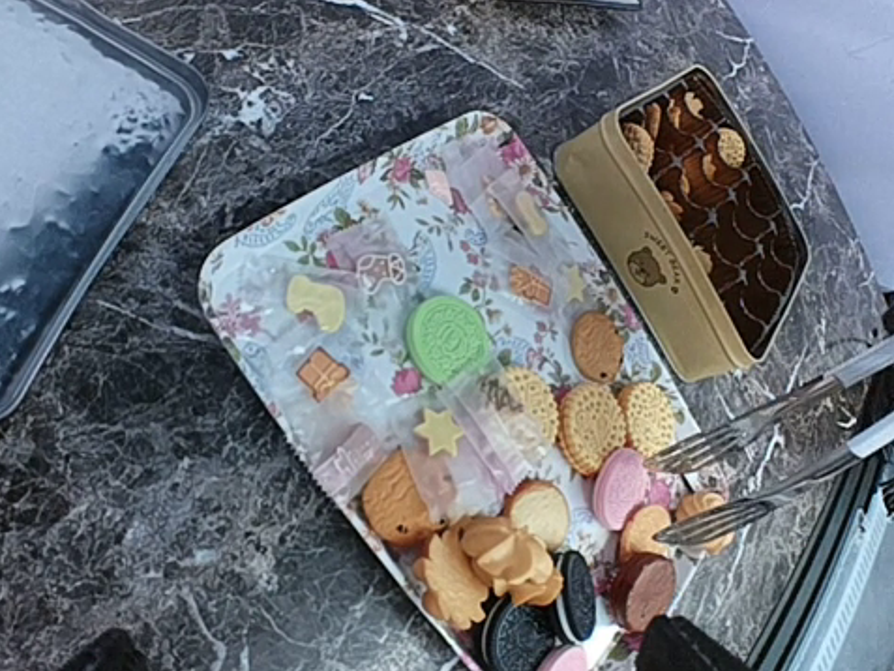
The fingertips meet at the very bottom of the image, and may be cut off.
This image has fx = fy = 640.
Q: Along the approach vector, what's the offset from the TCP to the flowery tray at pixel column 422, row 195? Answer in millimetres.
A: 261
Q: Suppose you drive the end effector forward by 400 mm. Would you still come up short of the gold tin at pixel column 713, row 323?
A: No
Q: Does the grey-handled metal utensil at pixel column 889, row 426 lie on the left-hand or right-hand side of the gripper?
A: right
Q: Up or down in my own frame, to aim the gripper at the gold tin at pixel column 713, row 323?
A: down
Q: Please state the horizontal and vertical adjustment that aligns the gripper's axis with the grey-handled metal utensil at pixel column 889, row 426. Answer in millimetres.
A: right by 190 and down by 26
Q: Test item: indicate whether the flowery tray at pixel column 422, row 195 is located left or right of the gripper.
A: right
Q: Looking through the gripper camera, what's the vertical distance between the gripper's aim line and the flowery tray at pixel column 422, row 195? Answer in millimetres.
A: up by 15
